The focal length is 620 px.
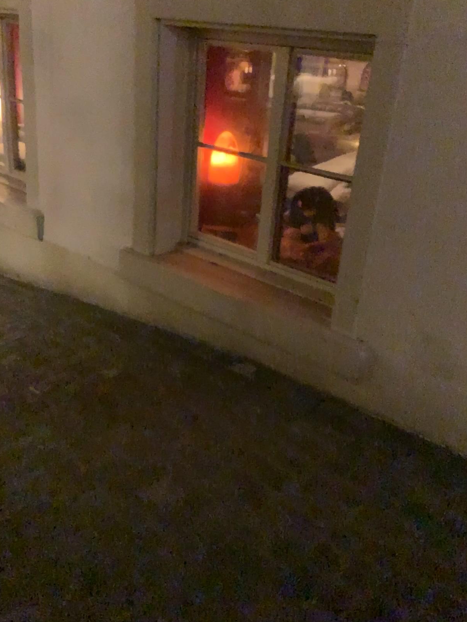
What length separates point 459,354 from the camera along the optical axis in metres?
2.05

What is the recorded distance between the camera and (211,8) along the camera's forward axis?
2.30 m

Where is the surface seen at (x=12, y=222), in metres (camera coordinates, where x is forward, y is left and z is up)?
(3.70, 1.34, 0.54)

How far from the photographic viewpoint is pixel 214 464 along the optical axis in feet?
6.76

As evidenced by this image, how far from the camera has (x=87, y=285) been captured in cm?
333

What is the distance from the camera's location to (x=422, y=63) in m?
1.86

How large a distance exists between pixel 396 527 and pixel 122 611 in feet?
2.63

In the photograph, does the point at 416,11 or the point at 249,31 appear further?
the point at 249,31

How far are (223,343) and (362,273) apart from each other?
0.79m

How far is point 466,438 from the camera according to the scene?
6.90 ft

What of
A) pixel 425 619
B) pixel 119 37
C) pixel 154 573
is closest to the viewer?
pixel 425 619

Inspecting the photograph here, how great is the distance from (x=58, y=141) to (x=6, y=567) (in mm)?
2205

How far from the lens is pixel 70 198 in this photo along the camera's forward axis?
3241 mm

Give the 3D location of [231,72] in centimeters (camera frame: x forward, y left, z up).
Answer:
(263, 1, 104)

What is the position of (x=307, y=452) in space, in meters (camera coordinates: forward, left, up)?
(2.12, -0.25, -0.48)

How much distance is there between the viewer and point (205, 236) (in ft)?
10.0

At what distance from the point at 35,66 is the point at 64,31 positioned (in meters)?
0.30

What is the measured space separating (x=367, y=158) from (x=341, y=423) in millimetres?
957

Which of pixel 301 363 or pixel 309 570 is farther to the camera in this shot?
pixel 301 363

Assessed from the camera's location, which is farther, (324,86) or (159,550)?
(324,86)

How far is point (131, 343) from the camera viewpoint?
9.39ft

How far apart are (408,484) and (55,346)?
5.45ft

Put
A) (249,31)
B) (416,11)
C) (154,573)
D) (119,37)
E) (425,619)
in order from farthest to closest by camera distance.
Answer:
(119,37) → (249,31) → (416,11) → (154,573) → (425,619)
